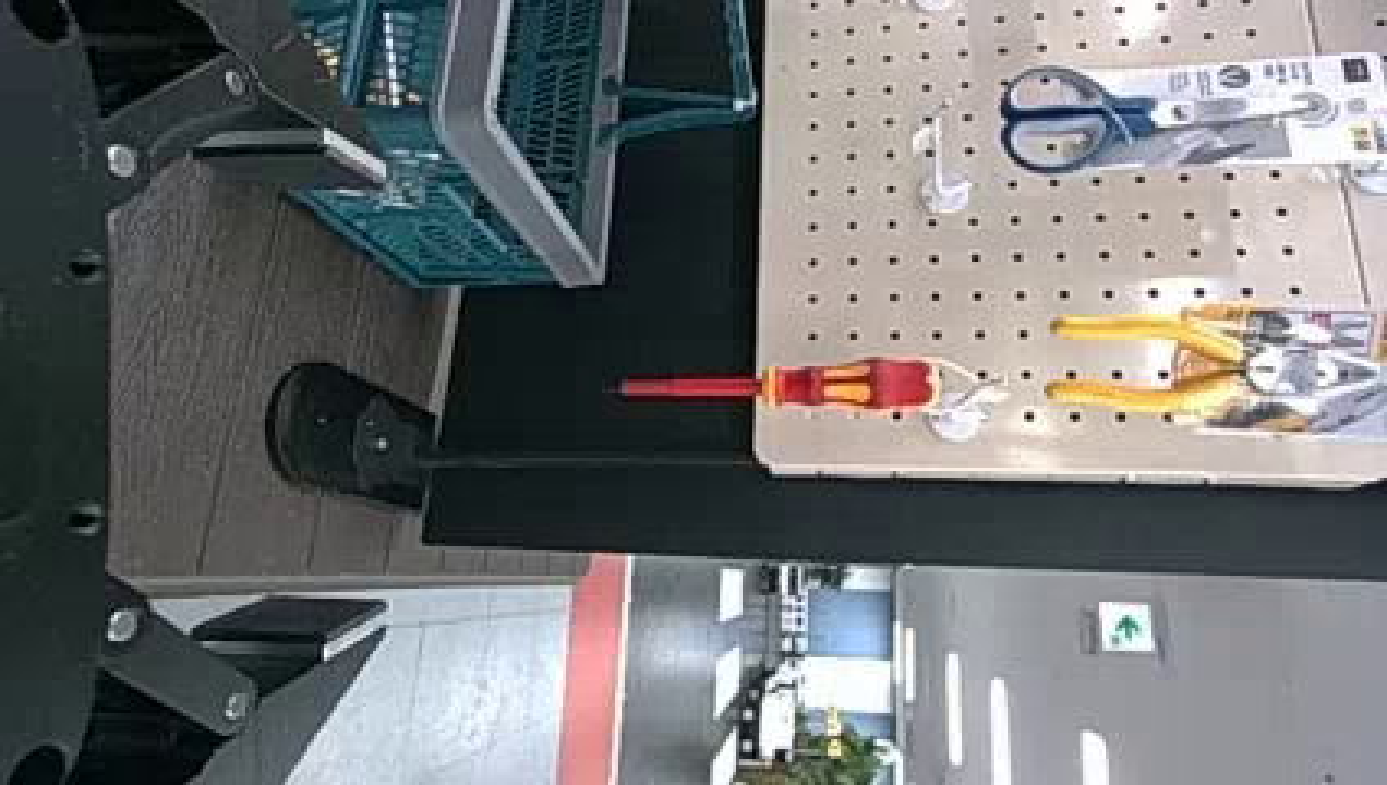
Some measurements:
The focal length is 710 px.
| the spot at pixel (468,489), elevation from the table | 0.042 meters |
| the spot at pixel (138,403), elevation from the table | 0.000 meters |
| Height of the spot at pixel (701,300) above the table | 0.223 meters |
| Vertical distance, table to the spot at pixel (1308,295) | 0.636 meters |
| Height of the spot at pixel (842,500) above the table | 0.335 meters |
